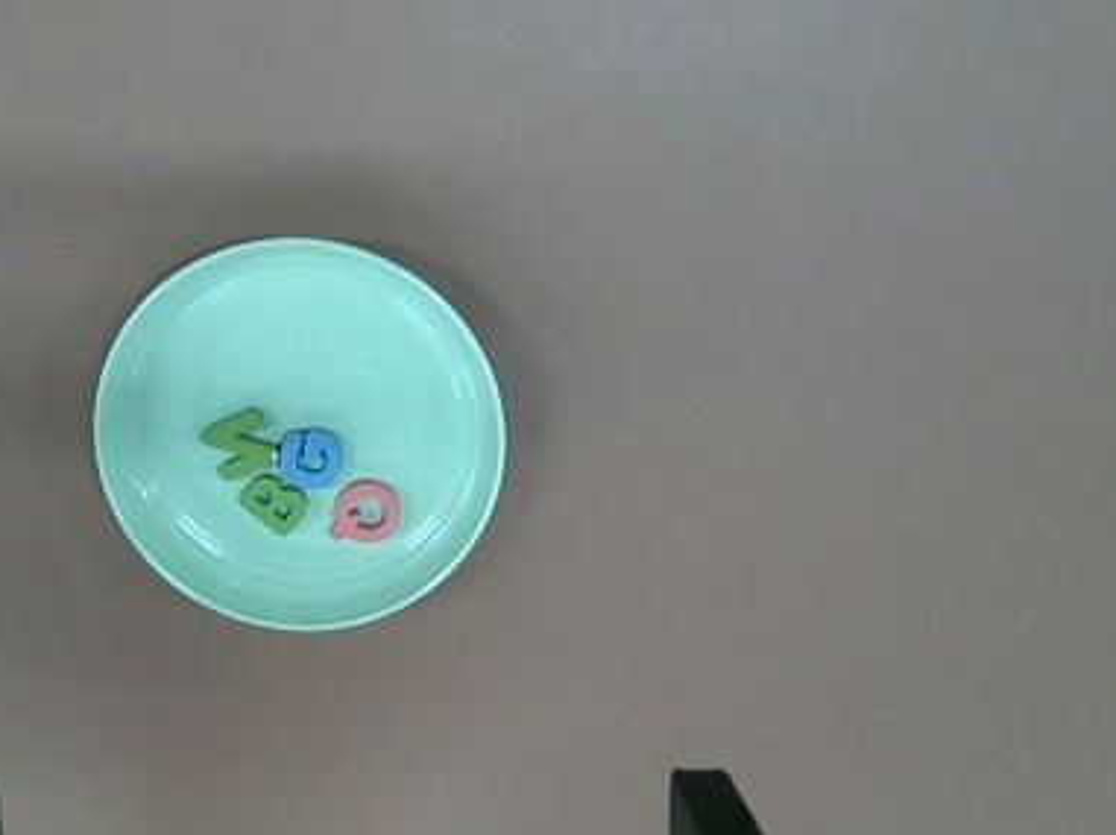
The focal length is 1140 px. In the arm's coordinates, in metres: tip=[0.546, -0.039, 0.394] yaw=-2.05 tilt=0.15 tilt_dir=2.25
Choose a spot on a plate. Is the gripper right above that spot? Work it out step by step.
Plate: pixel (297, 417)
Spot straight below the gripper: (426, 304)
Error right in the image ~ -0.066 m
Error up in the image ~ -0.060 m
Image right, in the arm's axes = (cos(yaw), sin(yaw)) = (cos(-2.05), sin(-2.05)) = (-0.461, -0.887)
Image up, in the arm's axes = (-sin(yaw), cos(yaw)) = (0.887, -0.461)
Move = error right * image right + error up * image up = -0.066 * (-0.461, -0.887) + (-0.060) * (0.887, -0.461) = (-0.023, 0.086) m
New position = tip + move = (0.546, -0.039) + (-0.023, 0.086) = (0.523, 0.047) m
Length of the move = sqrt((-0.023)**2 + 0.086**2) = 0.089 m
Lined up (within 0.02 m)? 0.089 >= 0.02, so no
